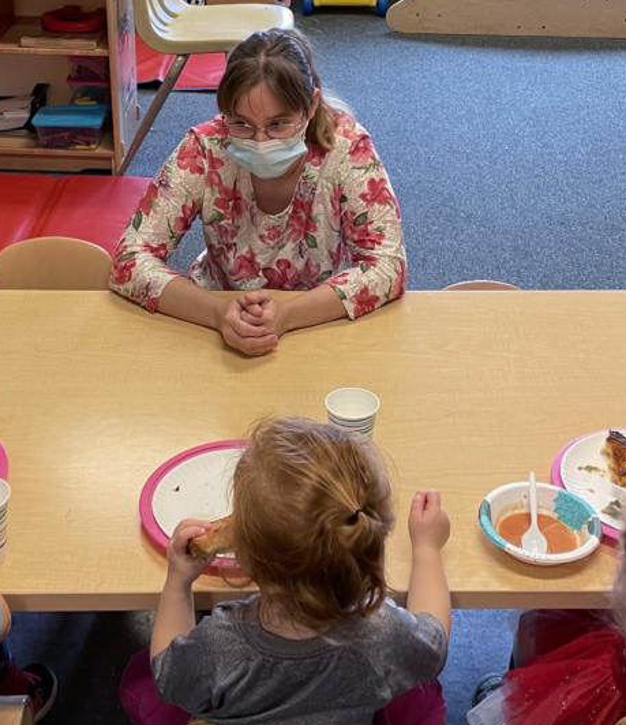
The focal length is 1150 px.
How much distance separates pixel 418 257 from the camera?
11.4 ft

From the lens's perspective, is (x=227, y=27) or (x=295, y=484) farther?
(x=227, y=27)

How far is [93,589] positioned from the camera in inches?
53.0

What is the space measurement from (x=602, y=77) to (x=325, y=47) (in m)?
1.22

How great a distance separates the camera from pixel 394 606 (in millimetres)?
1299

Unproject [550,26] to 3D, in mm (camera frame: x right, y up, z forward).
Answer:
(1102, 1559, 5402)

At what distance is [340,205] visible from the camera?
2.06 meters

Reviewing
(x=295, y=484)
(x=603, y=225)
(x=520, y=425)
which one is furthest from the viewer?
(x=603, y=225)

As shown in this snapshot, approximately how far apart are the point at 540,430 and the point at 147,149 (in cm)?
286

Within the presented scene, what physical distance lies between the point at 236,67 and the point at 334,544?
3.30 ft

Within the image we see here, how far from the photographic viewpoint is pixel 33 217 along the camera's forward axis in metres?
3.55

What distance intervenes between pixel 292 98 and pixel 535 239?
1.88 meters

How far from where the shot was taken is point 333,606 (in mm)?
1208

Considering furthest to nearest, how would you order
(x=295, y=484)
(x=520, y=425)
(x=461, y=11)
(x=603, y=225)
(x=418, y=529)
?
(x=461, y=11)
(x=603, y=225)
(x=520, y=425)
(x=418, y=529)
(x=295, y=484)

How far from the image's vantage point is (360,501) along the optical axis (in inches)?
46.9

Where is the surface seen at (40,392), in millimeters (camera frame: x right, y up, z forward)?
(-401, -44, 1685)

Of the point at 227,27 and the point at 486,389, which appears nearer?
the point at 486,389

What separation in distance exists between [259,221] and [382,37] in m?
3.51

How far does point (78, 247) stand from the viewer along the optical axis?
6.91ft

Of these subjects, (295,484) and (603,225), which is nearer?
(295,484)

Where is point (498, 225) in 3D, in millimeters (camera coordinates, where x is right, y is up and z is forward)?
(593, 436, 3703)

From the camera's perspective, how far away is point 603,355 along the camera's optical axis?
180 cm

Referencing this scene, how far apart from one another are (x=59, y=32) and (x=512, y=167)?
5.34ft
